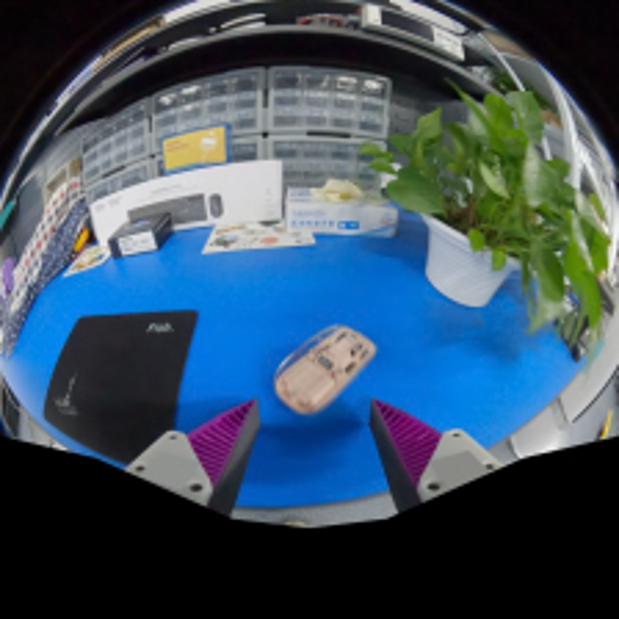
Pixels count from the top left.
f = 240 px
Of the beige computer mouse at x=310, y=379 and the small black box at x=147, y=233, the beige computer mouse is less tall.
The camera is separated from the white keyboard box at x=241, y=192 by 46 cm.
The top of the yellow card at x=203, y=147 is 22 cm above the table.
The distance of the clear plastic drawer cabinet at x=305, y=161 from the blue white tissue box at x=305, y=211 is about 17 cm.
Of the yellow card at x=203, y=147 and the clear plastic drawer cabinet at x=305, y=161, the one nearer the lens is the yellow card.
